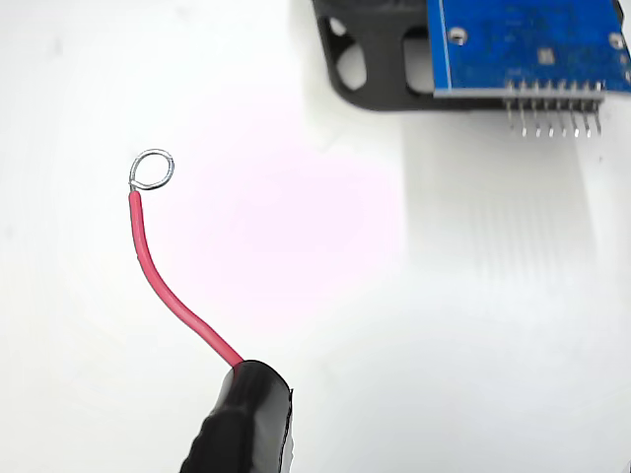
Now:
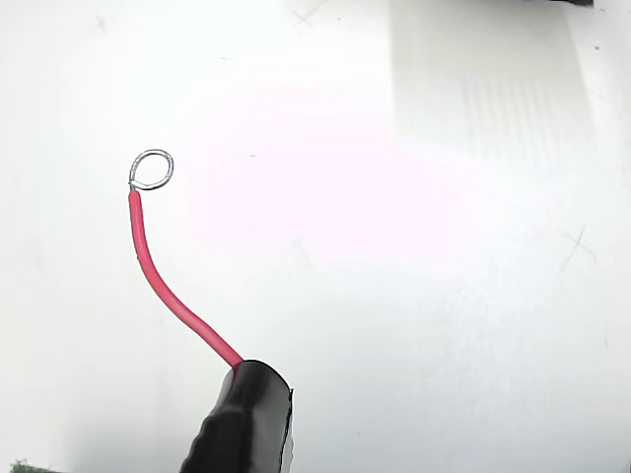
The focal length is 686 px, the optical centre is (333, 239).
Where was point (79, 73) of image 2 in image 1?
[115, 210]
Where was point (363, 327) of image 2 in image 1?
[379, 450]
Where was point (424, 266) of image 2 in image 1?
[433, 393]
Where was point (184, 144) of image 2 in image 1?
[217, 284]
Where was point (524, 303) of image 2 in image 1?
[523, 421]
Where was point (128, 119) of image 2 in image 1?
[164, 259]
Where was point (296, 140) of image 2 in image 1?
[317, 279]
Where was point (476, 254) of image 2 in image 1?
[480, 379]
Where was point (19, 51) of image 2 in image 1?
[57, 184]
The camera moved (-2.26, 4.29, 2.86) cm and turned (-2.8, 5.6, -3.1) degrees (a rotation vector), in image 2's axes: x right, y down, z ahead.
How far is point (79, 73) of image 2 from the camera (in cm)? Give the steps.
In image 1: (115, 210)
Lens distortion: too large to triangulate
Estimated depth ≈ 30.2 cm
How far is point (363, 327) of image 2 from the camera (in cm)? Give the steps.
In image 1: (379, 450)
Lens distortion: too large to triangulate
Estimated depth ≈ 24.6 cm
